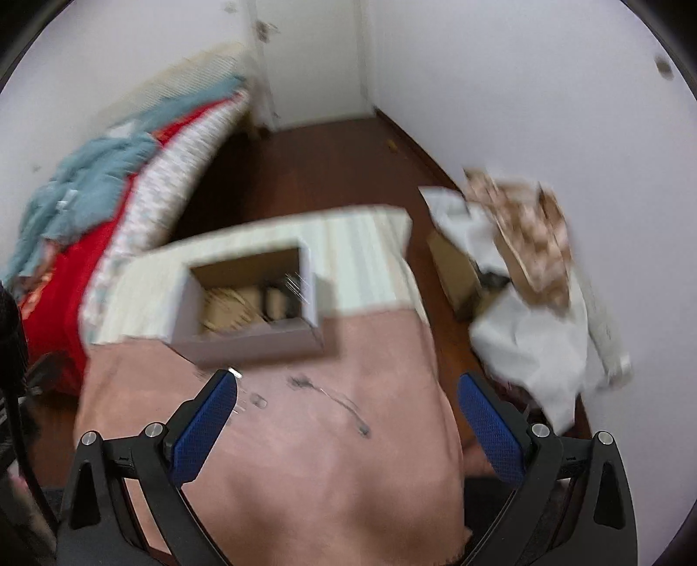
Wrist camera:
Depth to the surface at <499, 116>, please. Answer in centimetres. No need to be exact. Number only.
65
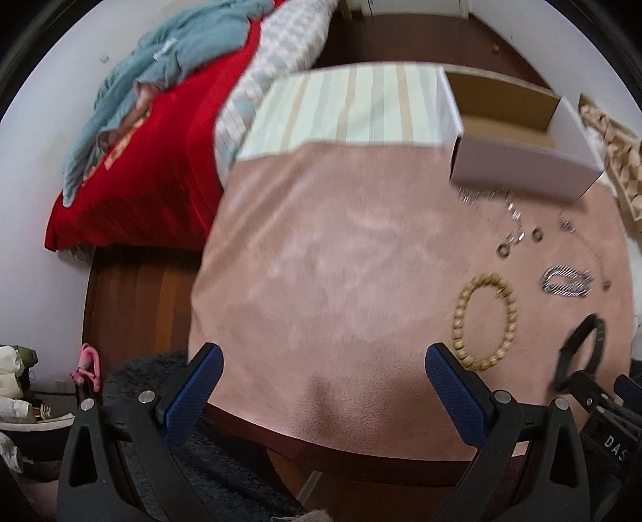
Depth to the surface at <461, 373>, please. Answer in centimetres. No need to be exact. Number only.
8
